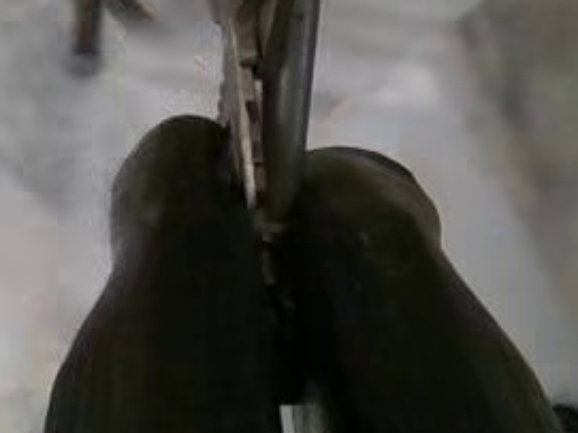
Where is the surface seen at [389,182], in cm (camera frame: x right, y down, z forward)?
(0.9, -0.3, 8.1)

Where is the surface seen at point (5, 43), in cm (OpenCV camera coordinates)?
(-23.3, -14.2, 68.7)

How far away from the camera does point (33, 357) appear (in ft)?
2.183

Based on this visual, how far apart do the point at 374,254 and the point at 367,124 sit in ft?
2.134

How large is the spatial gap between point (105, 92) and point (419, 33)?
266 mm

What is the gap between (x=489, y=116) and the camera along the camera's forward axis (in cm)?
73.2

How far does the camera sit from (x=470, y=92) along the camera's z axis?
0.732 m

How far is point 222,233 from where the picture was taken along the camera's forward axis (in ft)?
0.242

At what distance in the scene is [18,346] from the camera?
2.180 ft

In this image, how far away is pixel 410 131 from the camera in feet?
2.363

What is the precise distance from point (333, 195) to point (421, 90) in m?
0.663

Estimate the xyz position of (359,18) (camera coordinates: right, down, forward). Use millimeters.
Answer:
(59, -167, 725)

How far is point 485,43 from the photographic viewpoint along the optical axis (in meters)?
0.740

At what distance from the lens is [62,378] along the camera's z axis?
2.70 inches

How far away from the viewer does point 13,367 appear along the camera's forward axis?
2.176 feet
